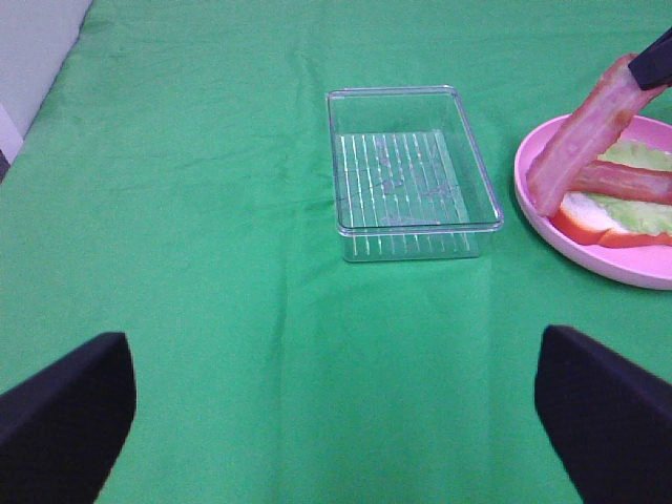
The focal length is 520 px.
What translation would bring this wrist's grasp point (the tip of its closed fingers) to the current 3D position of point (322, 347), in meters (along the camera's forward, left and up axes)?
(0.271, 0.008, -0.057)

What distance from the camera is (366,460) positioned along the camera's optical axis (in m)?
0.339

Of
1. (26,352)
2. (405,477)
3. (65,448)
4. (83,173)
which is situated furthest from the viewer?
(83,173)

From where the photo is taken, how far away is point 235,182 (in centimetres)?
50.6

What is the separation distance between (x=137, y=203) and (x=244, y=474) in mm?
268

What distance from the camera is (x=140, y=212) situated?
0.478 metres

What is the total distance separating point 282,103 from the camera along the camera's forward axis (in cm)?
59.2

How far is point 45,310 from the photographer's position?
40.9cm

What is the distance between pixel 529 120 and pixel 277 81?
29.2 cm

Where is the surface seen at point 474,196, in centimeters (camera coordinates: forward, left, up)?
(46.6, -12.6, 2.9)

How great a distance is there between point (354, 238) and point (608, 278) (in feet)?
0.705

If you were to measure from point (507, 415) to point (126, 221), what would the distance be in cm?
35.4

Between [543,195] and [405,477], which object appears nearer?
[405,477]

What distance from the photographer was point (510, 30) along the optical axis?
702 millimetres

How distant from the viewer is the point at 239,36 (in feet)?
2.248

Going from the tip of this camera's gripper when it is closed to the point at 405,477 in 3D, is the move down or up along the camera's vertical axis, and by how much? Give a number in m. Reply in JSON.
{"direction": "down", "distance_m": 0.127}

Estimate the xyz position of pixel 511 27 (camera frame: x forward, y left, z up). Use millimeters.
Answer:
(708, -241, 273)

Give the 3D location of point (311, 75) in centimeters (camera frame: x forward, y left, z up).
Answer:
(62.9, 2.7, 18.6)

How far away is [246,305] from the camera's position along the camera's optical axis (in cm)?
41.5

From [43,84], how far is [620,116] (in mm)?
582

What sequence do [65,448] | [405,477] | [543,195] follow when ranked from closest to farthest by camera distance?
1. [65,448]
2. [405,477]
3. [543,195]

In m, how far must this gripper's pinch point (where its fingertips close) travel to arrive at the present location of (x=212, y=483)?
0.257

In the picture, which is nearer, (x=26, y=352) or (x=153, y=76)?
(x=26, y=352)

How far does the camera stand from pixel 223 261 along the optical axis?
44.2cm

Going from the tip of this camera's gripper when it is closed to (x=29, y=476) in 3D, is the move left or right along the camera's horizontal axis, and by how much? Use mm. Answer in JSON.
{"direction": "left", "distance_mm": 47}

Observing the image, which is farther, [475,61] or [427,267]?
[475,61]

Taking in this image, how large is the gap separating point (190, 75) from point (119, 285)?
30.5 cm
